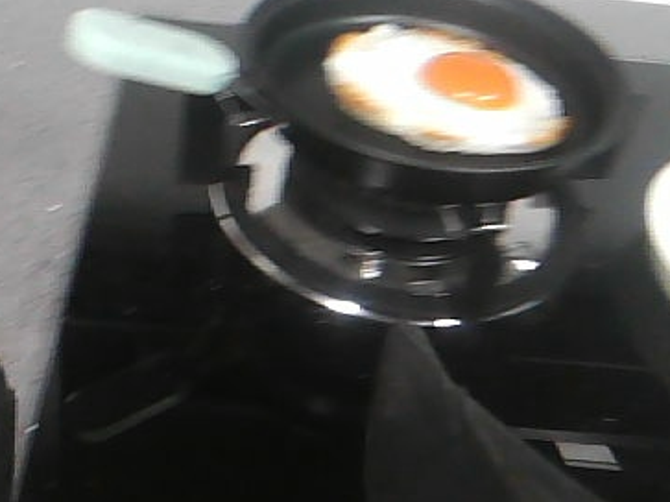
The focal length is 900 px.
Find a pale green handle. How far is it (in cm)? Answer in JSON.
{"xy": [144, 48], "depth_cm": 32.3}
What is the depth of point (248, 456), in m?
0.33
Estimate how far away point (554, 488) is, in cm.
8.6
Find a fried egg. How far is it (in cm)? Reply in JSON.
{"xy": [449, 87], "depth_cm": 39.6}
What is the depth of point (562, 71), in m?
0.41
